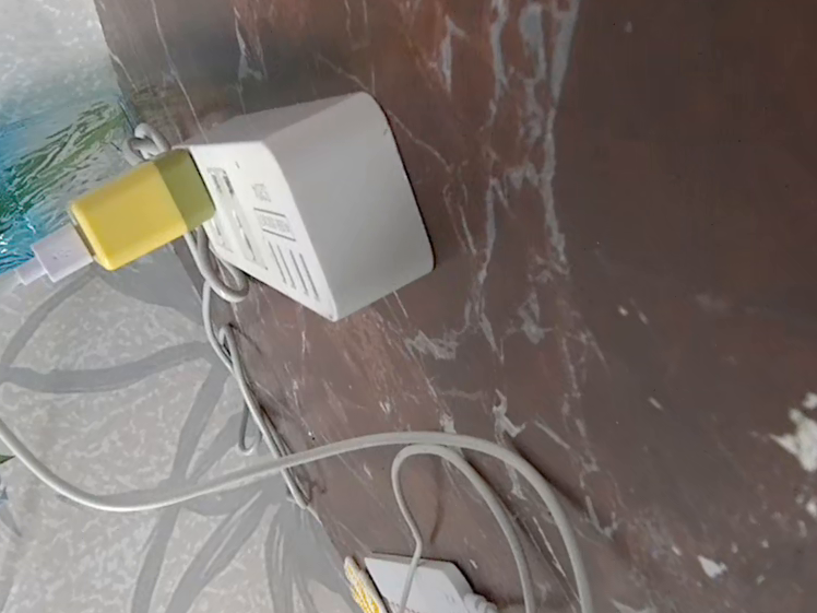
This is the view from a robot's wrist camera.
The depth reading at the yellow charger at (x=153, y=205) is 26.8 cm.
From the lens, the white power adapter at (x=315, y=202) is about 18.3 cm away.
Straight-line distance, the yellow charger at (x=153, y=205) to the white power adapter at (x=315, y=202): 11.0 cm.
